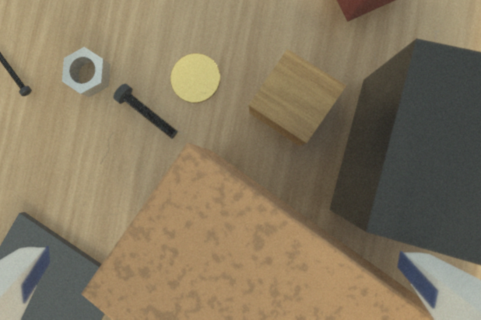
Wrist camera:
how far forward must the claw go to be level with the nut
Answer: 9.6 centimeters
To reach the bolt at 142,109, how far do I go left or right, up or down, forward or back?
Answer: Left: 3.2 centimeters, up: 2.5 centimeters and forward: 8.2 centimeters
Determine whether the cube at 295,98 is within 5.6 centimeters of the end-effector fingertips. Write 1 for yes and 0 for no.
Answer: 0
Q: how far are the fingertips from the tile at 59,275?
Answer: 10.8 centimeters
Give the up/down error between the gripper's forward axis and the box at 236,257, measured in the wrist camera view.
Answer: Down: 0.1 centimeters
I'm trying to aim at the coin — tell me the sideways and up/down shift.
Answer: Left: 0.7 centimeters and up: 3.9 centimeters
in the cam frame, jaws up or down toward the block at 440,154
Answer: Up
